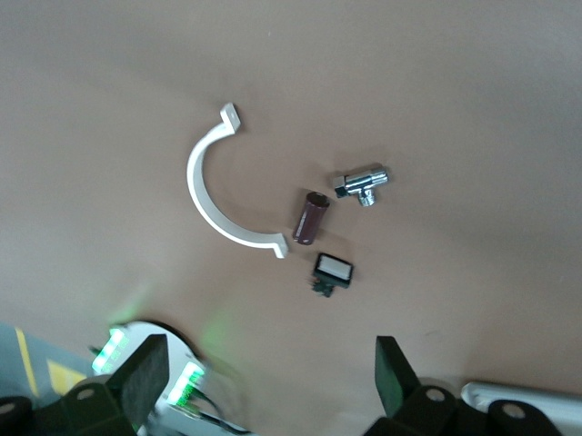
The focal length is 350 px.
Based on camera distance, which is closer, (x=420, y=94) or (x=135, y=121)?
(x=420, y=94)

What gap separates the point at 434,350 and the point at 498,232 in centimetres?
21.9

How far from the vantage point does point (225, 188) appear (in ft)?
1.472

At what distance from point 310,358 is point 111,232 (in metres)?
0.381

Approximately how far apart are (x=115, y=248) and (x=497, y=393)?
624 millimetres

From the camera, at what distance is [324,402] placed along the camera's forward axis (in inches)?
26.01

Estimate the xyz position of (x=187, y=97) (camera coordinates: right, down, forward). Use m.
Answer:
(-0.119, -0.139, 0.393)

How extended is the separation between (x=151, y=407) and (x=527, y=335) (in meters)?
0.499

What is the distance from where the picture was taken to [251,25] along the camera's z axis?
339 millimetres

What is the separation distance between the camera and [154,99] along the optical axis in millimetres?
404

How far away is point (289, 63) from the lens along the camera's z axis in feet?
1.147

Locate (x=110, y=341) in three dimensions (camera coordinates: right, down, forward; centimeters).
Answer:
(-34.1, 22.2, 64.9)

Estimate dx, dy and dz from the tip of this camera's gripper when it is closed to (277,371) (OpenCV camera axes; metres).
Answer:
(-0.019, 0.211, 0.475)

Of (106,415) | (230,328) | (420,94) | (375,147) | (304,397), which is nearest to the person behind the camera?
(106,415)

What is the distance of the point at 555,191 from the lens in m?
0.357

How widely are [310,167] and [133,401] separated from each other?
32.1 cm

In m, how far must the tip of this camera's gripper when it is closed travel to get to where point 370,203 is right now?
0.263

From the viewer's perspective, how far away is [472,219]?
0.394 meters

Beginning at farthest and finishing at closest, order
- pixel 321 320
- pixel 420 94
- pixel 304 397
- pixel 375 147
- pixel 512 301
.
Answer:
pixel 304 397 > pixel 321 320 > pixel 512 301 > pixel 375 147 > pixel 420 94

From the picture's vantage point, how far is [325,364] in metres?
0.597

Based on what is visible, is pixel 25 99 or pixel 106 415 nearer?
pixel 106 415

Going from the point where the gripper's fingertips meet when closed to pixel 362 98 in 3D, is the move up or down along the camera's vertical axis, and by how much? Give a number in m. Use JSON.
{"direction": "up", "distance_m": 0.186}

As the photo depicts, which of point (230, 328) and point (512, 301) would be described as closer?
point (512, 301)

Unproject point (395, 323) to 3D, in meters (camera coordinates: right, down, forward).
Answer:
(0.146, 0.148, 0.509)

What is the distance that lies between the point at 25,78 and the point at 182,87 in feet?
0.690

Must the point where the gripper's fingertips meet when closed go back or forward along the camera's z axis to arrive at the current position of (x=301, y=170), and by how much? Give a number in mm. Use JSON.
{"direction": "forward", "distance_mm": 246}

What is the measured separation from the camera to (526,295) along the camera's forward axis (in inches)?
17.04
